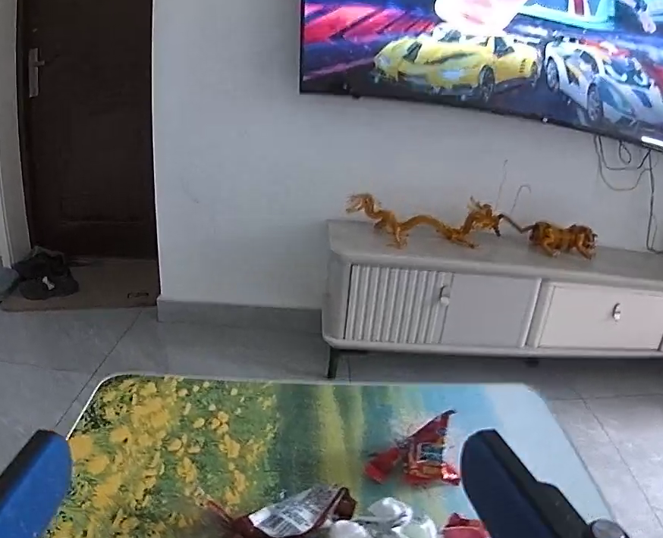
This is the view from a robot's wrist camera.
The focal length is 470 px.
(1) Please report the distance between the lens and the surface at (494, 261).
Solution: approx. 51.0 inches
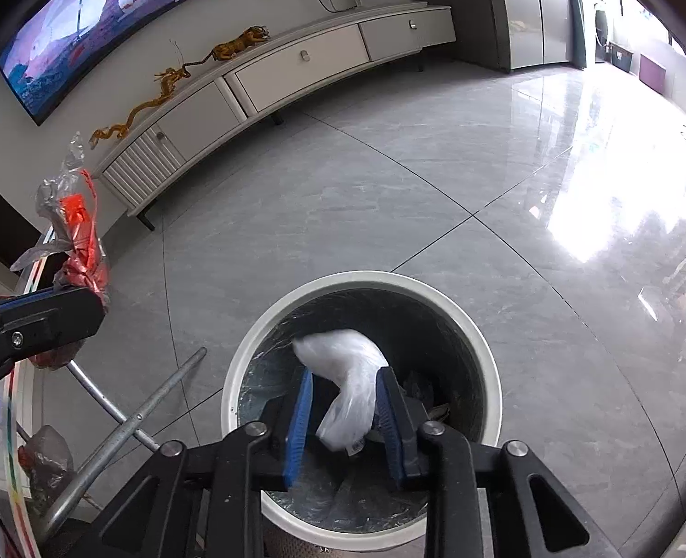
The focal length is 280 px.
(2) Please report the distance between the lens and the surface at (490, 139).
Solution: approx. 29.0 inches
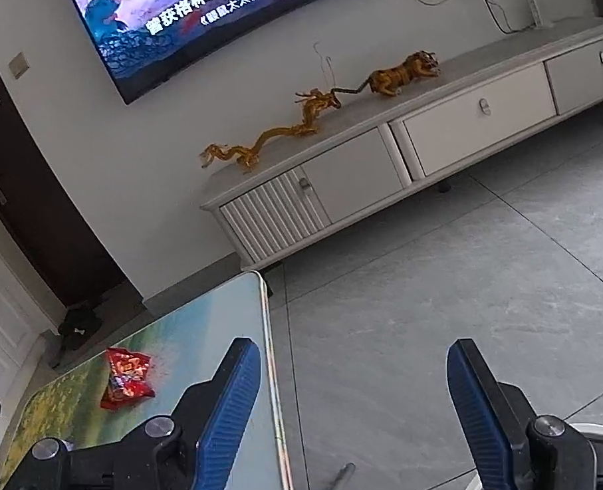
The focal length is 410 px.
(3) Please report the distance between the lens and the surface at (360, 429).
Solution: approx. 32.2 inches
